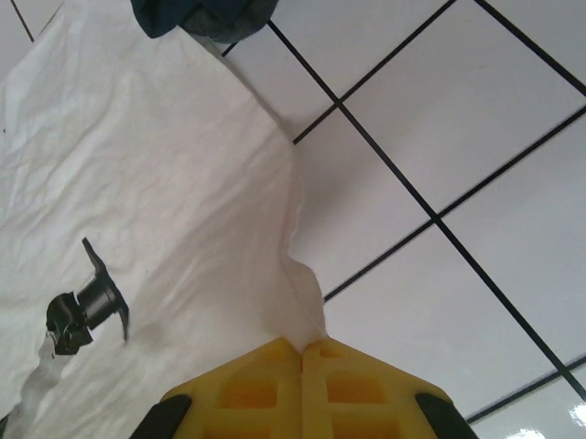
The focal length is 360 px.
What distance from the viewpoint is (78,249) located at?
33.3 centimetres

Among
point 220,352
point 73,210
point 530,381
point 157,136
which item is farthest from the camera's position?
point 73,210

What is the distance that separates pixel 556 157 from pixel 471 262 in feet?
0.233

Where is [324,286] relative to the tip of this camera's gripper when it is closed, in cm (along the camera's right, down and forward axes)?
(1.9, 0.7, 14.4)

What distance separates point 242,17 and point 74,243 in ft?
0.817

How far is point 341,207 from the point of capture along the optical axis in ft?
0.777

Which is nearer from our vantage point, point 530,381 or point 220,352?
point 530,381

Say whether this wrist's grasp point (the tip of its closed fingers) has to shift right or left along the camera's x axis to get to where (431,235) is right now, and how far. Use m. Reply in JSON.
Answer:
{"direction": "right", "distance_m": 0.080}

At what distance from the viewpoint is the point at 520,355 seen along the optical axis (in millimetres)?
191

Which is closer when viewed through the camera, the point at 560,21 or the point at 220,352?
the point at 560,21

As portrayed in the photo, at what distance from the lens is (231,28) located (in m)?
0.261

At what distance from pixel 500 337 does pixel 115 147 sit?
32.9 centimetres

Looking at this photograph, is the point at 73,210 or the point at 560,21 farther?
the point at 73,210

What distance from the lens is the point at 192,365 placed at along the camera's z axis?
273 mm

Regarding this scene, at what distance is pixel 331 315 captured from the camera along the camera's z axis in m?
0.233

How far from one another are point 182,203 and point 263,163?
0.077 meters

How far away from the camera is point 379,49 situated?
0.771 ft

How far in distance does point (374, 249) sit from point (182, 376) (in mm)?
176

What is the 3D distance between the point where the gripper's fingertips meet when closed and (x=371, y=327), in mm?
141

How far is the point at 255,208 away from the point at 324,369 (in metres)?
0.198

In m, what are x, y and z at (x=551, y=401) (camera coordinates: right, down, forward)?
(0.133, 0.091, 0.184)

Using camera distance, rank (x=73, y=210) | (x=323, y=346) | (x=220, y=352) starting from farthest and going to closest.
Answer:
(x=73, y=210) → (x=220, y=352) → (x=323, y=346)

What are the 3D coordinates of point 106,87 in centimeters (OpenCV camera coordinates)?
(-17.4, -12.7, 33.5)

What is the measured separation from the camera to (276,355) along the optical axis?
0.261ft

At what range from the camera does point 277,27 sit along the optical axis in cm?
26.7

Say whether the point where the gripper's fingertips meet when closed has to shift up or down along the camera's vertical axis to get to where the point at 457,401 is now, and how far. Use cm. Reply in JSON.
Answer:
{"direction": "down", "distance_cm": 6.5}

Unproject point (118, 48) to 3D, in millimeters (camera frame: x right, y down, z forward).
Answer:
(-162, -162, 333)
